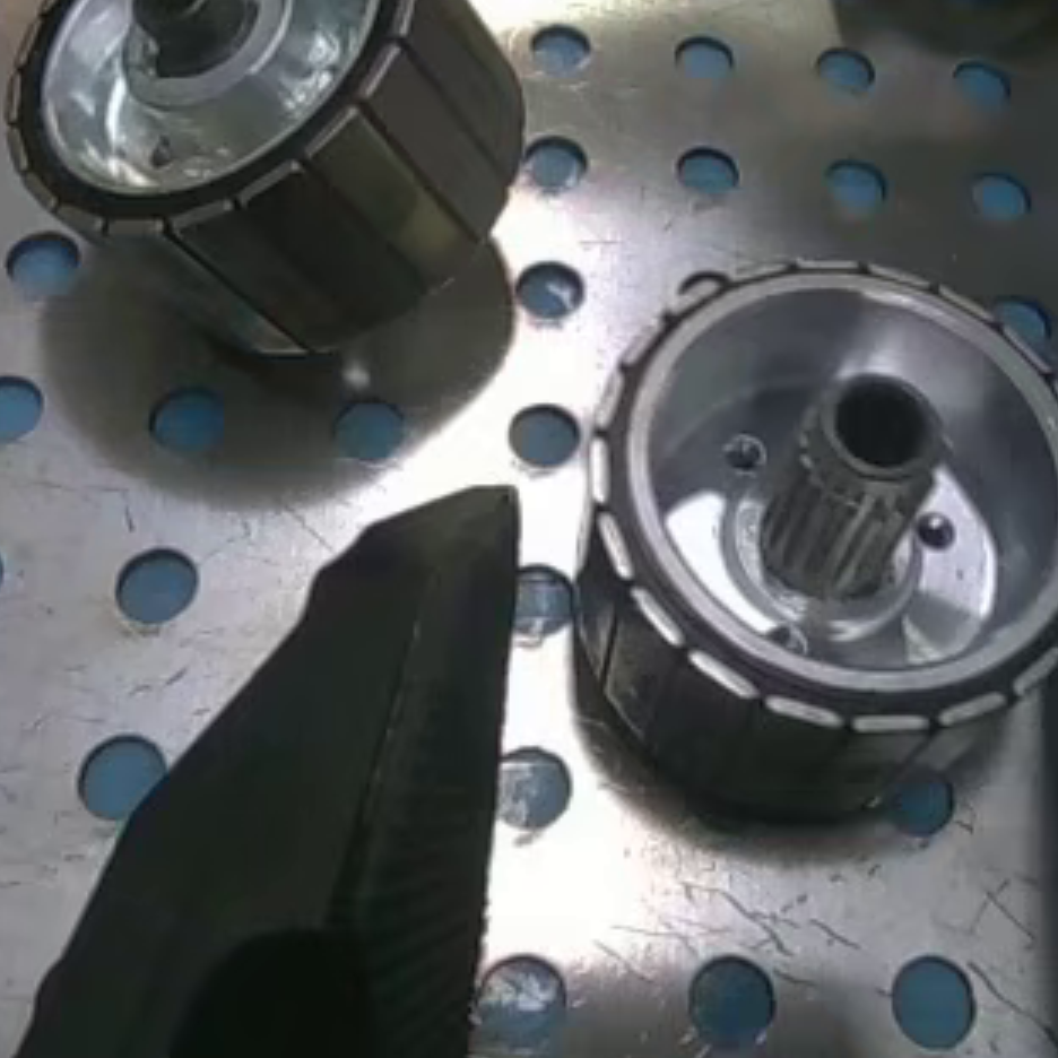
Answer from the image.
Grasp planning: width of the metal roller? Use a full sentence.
The breadth of the metal roller is about 4.3 centimeters.
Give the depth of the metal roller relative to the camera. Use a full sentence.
Measured from the camera, the metal roller is 9.7 centimeters away.
